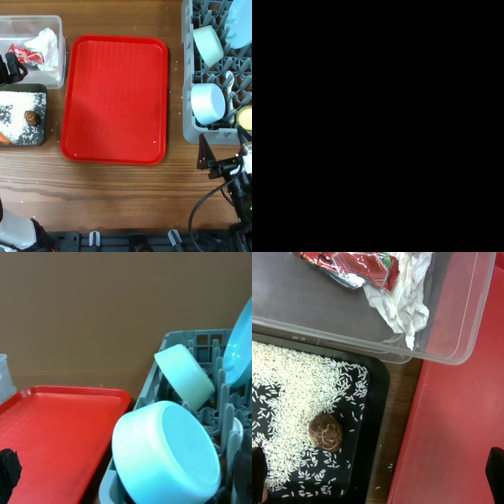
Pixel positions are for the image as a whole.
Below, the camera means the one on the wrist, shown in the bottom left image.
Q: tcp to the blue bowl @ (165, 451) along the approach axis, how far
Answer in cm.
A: Around 7.2 cm
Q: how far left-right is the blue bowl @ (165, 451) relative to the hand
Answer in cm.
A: 3.3 cm right
